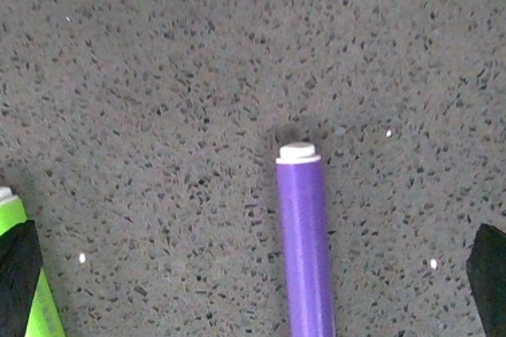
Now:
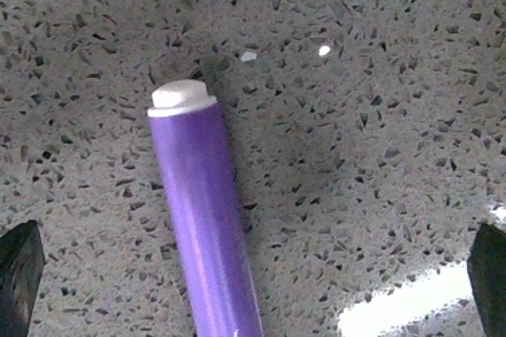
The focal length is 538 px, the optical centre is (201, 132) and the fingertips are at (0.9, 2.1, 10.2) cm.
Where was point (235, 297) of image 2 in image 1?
[322, 289]
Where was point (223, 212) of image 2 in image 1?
[321, 229]
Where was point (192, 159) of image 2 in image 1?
[305, 192]
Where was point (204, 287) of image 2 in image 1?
[301, 279]
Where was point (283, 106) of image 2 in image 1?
[359, 167]
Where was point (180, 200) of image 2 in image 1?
[293, 218]
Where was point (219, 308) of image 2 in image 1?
[310, 294]
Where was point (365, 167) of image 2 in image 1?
[410, 213]
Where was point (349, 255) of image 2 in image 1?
[395, 274]
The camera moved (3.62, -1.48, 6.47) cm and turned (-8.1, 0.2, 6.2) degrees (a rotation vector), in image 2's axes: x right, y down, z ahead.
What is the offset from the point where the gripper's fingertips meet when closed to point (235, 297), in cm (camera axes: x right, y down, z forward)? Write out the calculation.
Match in image 1: (322, 289)
Lens distortion: small
Corrected for the turn = (322, 289) rotated by (8.1, -0.2, -6.2) degrees = (328, 196)
Shift in y = 196 - 297 = -101 px
Pixels from centre = 196 - 132 = 64 px
Depth = (focal length × move down - pixels from centre × move ahead) / shift = (538 × (-1.48) - 64 × 6.47) / (-101) = (-796.24 - 414.08) / (-101) = -1210.32 / (-101) = 12.0 cm
Right of the camera = (x - centre x) × depth / focal length = (235 - 201) × 12.0 / 538 = 0.8 cm
Down from the camera = (y - centre y) × depth / focal length = (297 - 132) × 12.0 / 538 = 3.7 cm
Offset = (right, down, depth) - fingertips = (0.8, 3.7, 12.0) - (0.9, 2.1, 10.2) = (-0.1, 1.6, 1.8) cm
Between the fingers? no
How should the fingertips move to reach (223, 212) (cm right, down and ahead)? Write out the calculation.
Match in image 1: (321, 229)
Lens distortion: small
Corrected for the turn = (321, 229) rotated by (8.1, -0.2, -6.2) degrees = (323, 139)
Shift in x = 323 - 223 = 100 px
Pixels from centre = 323 - 201 = 122 px
Depth = (focal length × move right - pixels from centre × move ahead) / shift = (538 × 3.62 - 122 × 6.47) / 100 = (1947.56 - 789.34) / 100 = 1158.22 / 100 = 11.6 cm
Right of the camera = (x - centre x) × depth / focal length = (223 - 201) × 11.6 / 538 = 0.5 cm
Down from the camera = (y - centre y) × depth / focal length = (212 - 132) × 11.6 / 538 = 1.7 cm
Offset = (right, down, depth) - fingertips = (0.5, 1.7, 11.6) - (0.9, 2.1, 10.2) = (-0.4, -0.4, 1.4) cm
Between the fingers? maybe
